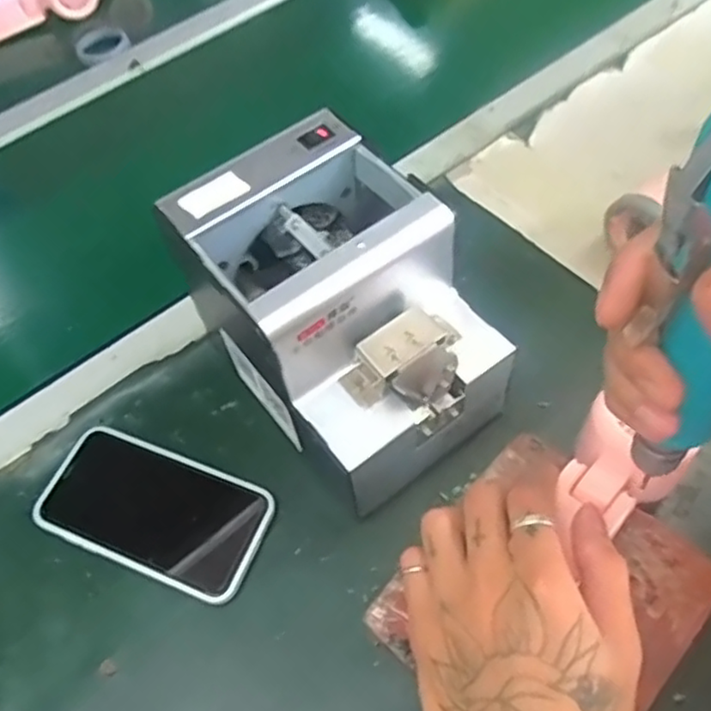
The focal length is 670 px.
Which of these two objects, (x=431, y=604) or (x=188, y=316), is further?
(x=188, y=316)

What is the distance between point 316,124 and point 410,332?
0.142 metres

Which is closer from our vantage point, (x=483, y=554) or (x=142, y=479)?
(x=483, y=554)

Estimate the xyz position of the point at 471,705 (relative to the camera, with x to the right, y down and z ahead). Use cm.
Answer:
(5.1, 15.4, 29.6)

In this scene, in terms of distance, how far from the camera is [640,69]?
60.4 cm

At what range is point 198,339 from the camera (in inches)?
19.81

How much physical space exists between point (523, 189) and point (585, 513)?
315 mm

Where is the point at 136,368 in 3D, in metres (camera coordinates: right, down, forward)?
(-0.160, 0.010, 0.494)

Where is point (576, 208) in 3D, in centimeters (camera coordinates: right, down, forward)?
(18.2, -12.1, 55.5)

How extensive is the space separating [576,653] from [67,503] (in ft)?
1.050

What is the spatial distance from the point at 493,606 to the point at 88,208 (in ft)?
2.771

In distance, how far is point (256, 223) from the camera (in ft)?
1.303

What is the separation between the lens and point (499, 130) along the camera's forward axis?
0.613 meters

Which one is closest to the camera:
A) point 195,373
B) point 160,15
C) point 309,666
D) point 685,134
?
point 309,666

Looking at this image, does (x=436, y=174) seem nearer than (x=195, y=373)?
No

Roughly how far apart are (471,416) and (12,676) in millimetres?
313

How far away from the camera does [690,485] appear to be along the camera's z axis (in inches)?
16.05

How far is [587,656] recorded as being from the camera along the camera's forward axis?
0.283 m

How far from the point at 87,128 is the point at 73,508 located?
660 millimetres

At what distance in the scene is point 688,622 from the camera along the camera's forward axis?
340 millimetres

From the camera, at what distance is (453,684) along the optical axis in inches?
11.94

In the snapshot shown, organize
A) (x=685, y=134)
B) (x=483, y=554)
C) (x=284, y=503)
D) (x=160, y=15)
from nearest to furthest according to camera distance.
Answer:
(x=483, y=554), (x=284, y=503), (x=685, y=134), (x=160, y=15)

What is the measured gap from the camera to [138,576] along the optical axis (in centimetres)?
41.3
